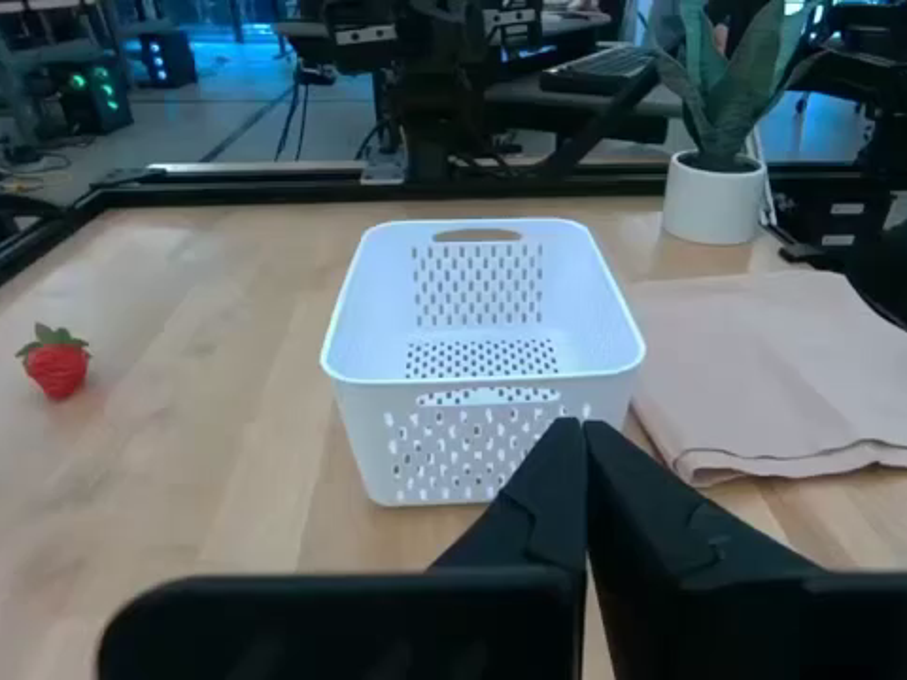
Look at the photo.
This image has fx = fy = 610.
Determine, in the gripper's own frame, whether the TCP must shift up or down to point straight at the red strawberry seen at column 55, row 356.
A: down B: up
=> A
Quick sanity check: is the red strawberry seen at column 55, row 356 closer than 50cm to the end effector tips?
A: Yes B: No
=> A
